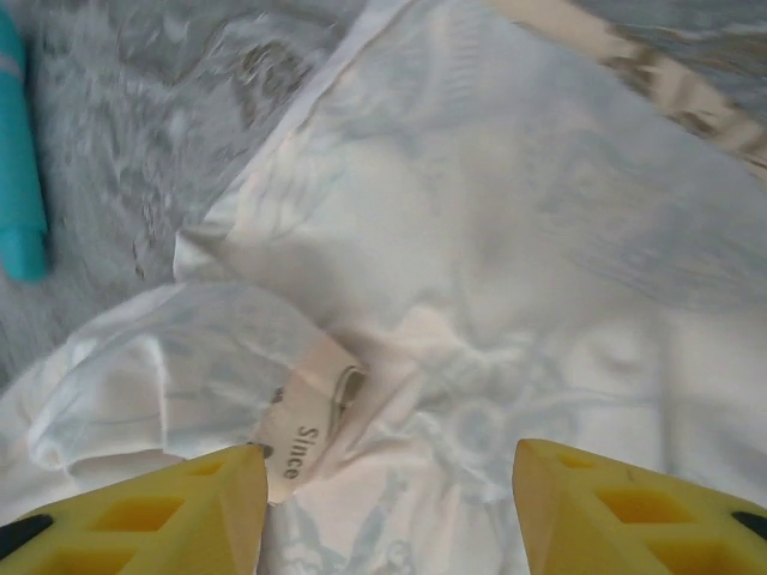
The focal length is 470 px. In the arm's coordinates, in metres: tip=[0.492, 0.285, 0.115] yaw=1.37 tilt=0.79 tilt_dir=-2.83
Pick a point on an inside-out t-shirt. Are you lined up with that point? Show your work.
Inside-out t-shirt: pixel (503, 240)
Where the gripper would land if it went straight down: (498, 431)
Error right in the image ~ 0.008 m
Error up in the image ~ 0.071 m
Image right, in the arm's axes = (cos(yaw), sin(yaw)) = (cos(1.37), sin(1.37)) = (0.199, 0.980)
Image up, in the arm's axes = (-sin(yaw), cos(yaw)) = (-0.980, 0.199)
Move = error right * image right + error up * image up = 0.008 * (0.199, 0.980) + 0.071 * (-0.980, 0.199) = (-0.068, 0.022) m
Target = tip + move = (0.492, 0.285) + (-0.068, 0.022) = (0.424, 0.307) m
Distance to move = sqrt((-0.068)**2 + 0.022**2) = 0.071 m
Lined up (within 0.02 m)? 0.071 >= 0.02, so no
